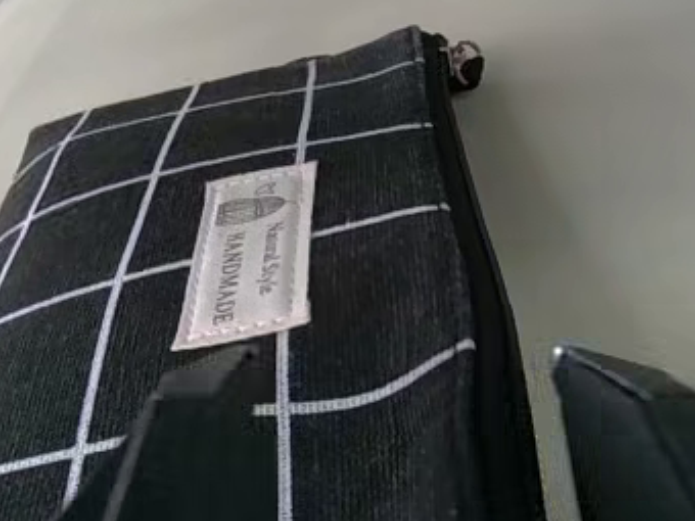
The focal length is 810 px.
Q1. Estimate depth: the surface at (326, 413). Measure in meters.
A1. 0.137 meters

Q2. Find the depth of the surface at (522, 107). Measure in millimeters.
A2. 233 millimeters

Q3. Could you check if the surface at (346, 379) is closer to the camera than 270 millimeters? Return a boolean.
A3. true

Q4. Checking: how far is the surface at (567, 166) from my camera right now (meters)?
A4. 0.204 meters

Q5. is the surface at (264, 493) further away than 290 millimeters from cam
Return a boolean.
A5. false

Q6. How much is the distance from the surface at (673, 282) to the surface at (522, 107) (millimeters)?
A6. 86 millimeters

